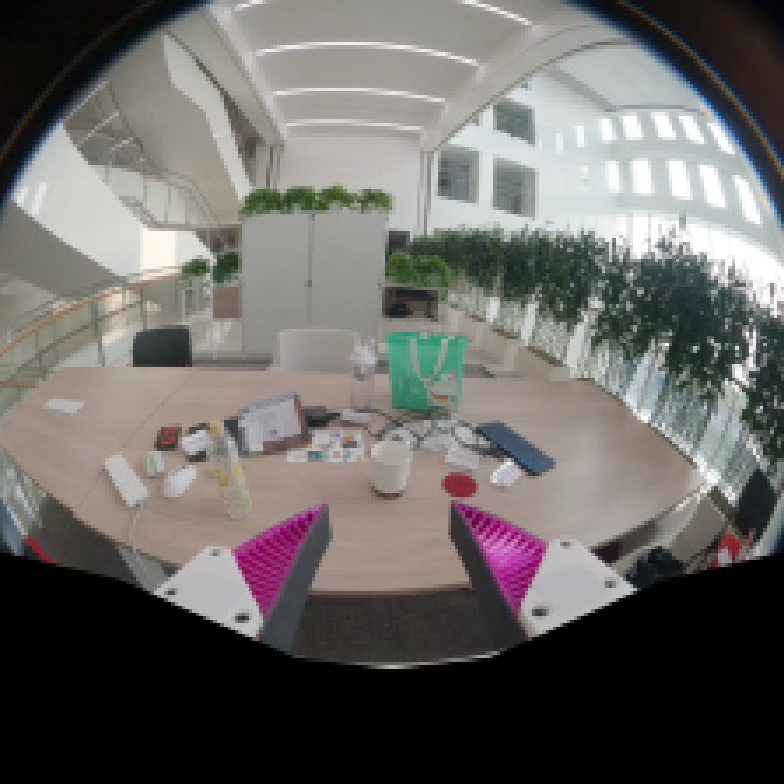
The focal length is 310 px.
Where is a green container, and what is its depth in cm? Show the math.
Position in the image: (425, 372)
Endpoints: (422, 409), (427, 332)
Apparent size = √((427 − 422)² + (409 − 332)²) = 77 px
Actual size ≈ 26.1 cm
Depth = focal length × actual size ÷ apparent size = 310 × 26.1 ÷ 77 = 105.1 cm
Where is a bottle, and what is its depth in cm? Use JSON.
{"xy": [222, 449], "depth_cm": 48.4}
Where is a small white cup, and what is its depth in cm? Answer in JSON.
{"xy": [393, 453], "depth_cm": 69.8}
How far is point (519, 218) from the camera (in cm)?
668.5
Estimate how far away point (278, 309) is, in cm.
309.3
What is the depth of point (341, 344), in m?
1.388
